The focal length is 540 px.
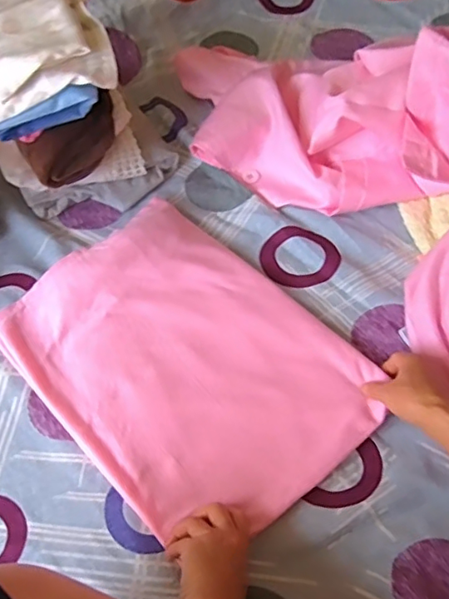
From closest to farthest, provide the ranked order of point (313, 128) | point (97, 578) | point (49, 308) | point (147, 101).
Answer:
point (97, 578) < point (49, 308) < point (313, 128) < point (147, 101)

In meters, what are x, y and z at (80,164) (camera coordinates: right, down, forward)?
(-0.172, -0.160, 0.646)

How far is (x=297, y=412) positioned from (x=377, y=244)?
9.85 inches

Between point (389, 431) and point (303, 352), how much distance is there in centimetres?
12.3

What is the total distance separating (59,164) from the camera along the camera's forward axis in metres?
0.628

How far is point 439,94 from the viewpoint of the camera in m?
0.661

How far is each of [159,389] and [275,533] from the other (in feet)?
0.617

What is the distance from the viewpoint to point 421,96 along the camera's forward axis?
0.673 metres

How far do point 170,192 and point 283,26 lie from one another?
0.371 metres

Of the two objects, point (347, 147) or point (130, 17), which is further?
point (130, 17)

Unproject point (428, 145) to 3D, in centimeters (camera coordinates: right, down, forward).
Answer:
(23.3, -17.5, 65.2)

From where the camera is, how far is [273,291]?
63.6 centimetres

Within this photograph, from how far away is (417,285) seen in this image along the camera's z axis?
2.049 feet

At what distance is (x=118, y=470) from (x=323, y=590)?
22.5 cm

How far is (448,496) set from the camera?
0.534 m

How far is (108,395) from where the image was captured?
1.875 feet

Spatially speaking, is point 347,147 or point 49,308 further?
point 347,147

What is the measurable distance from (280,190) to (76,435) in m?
0.404

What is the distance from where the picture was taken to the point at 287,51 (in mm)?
864

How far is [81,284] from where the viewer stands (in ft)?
2.040

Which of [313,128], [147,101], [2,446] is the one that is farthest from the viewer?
[147,101]

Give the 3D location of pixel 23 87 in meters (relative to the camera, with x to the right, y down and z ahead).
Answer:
(-0.209, -0.219, 0.567)
